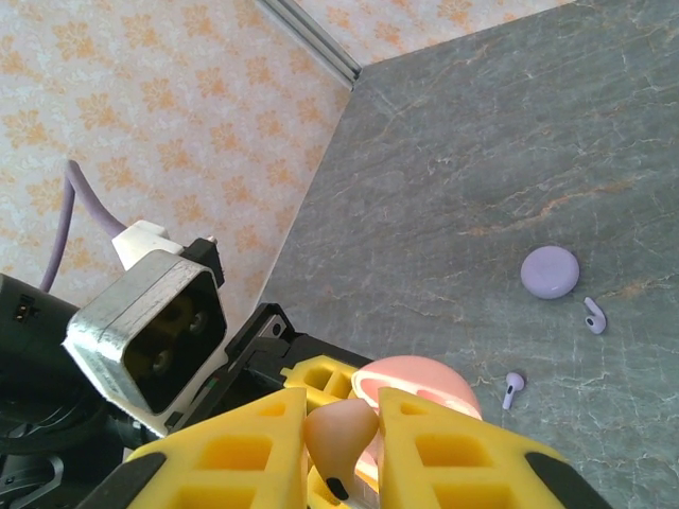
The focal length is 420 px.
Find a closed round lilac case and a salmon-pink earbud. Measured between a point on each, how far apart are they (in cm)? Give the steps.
Closed round lilac case: at (550, 271), depth ≈ 37.0 cm
Salmon-pink earbud: at (340, 429), depth ≈ 8.3 cm
Difference in the image plane ≈ 18.6 cm
Depth difference = 37.0 - 8.3 = 28.7 cm
Straight-line distance = √(difference in the image plane² + depth difference²) = √(18.6² + 28.7²) = 34.2 cm
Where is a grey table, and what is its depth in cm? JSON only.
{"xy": [509, 138], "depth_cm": 48.5}
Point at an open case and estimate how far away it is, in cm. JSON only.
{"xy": [424, 384], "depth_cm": 13.5}
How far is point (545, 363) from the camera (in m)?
0.360
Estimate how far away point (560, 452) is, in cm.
32.6
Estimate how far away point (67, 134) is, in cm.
60.2
